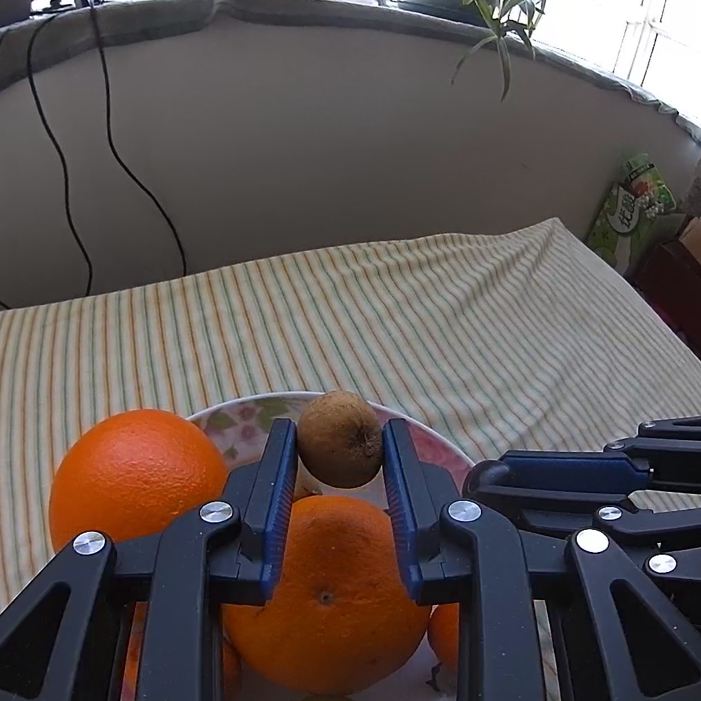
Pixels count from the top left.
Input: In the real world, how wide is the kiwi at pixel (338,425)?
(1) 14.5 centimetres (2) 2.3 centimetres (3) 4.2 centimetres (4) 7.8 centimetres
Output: 2
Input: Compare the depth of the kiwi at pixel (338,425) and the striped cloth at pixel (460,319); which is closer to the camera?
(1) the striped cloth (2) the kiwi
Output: 2
